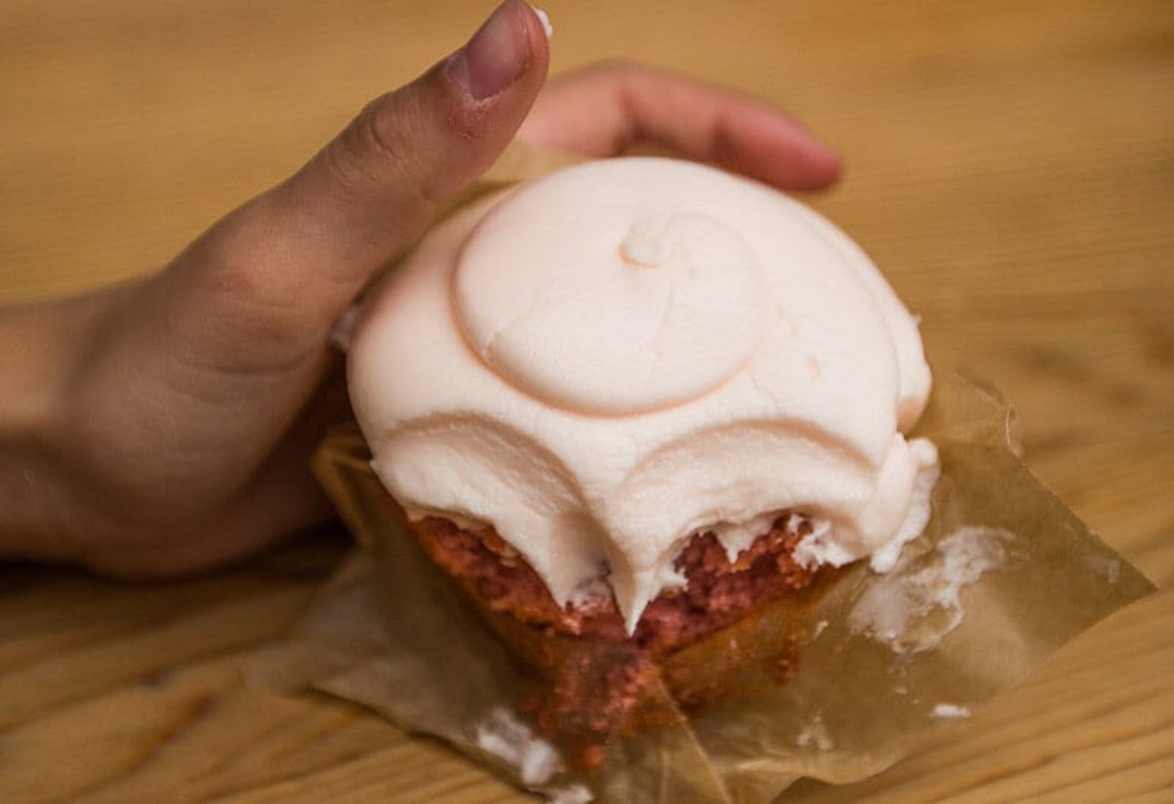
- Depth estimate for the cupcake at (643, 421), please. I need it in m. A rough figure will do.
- About 0.25 metres.
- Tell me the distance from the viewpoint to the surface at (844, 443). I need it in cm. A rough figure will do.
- 25 centimetres.
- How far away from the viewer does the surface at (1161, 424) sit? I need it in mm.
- About 330 millimetres from the camera.
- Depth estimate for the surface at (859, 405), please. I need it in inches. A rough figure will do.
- Somewhere near 10 inches.
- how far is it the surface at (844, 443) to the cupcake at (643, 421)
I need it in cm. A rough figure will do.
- Straight line: 3 centimetres.
